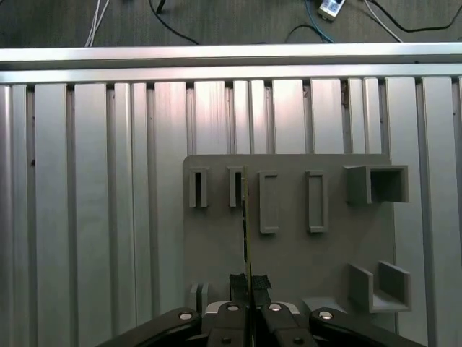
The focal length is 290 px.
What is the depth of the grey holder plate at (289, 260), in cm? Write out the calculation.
Real span ≈ 20.8 cm
Edge pixels: (184, 233), (393, 233)
Span in pixels = 393 - 184 = 209 px
Distance from the camera = focal length × real span / span in pixels = 290 × 20.8 / 209 = 28.9 cm
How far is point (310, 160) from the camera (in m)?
0.282
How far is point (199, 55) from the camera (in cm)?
28.8
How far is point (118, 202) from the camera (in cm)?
28.2
